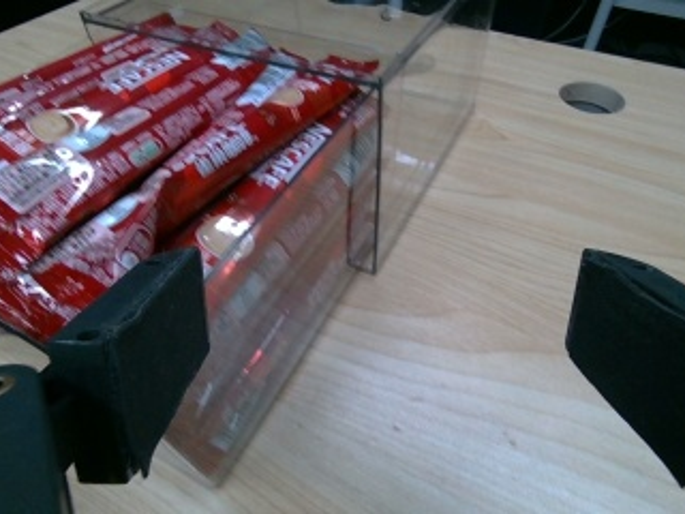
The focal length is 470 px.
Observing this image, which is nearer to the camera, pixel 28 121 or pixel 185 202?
pixel 185 202

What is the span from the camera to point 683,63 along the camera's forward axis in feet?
5.41

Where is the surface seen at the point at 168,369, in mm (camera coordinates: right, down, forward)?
(-30, 19, 79)

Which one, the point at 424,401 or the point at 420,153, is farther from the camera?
the point at 420,153

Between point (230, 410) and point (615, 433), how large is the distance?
0.16m

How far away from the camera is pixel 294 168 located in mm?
164

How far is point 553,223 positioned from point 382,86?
0.16 m

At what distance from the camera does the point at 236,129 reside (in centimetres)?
14.9

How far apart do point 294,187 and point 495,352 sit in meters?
0.13

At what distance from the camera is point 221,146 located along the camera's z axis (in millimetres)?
143

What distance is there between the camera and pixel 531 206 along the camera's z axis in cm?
28.4

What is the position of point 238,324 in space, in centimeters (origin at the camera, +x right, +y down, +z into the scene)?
(-3.4, 2.2, 15.1)

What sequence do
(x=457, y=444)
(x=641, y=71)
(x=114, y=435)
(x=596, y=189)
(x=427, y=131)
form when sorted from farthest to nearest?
1. (x=641, y=71)
2. (x=596, y=189)
3. (x=427, y=131)
4. (x=457, y=444)
5. (x=114, y=435)

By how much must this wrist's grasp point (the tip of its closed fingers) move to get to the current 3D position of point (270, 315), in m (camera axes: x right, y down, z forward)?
(-0.036, 0.015, 0.058)

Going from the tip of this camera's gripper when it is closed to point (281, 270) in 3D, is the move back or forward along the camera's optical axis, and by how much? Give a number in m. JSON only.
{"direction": "forward", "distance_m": 0.053}

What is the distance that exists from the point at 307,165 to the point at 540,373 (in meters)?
0.14

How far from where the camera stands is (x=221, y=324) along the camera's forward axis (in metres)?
0.14

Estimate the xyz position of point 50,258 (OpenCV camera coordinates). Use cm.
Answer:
(-8.2, 0.0, 13.1)

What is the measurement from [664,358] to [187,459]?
0.470 feet

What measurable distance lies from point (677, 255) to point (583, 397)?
4.53 inches

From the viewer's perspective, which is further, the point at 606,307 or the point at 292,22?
the point at 292,22

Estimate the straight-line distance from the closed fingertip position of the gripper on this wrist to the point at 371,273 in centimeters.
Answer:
13.8

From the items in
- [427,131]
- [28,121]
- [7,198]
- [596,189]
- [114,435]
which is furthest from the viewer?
[596,189]

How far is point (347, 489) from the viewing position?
180 millimetres

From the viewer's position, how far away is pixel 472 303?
0.779 ft

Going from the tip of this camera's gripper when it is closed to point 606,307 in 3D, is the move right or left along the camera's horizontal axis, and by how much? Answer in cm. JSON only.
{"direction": "right", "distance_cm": 3.8}

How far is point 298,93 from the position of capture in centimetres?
17.0
